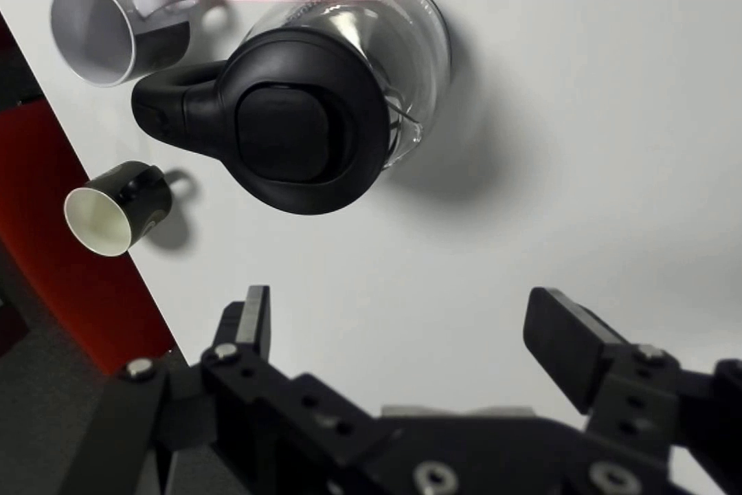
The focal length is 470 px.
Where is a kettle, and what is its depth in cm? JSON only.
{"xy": [312, 119], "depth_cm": 25.9}
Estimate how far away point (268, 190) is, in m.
0.30
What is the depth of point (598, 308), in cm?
50.1
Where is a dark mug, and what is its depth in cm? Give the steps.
Location: (138, 199)
Edges: (73, 235), (166, 184)
Span in the image = √((166 - 73)² + (235 - 184)²) = 106 px
Real span ≈ 12.7 cm
Distance from the camera = focal length · real span / span in the image = 470 · 12.7 / 106 = 56.3 cm
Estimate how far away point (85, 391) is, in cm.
222.2
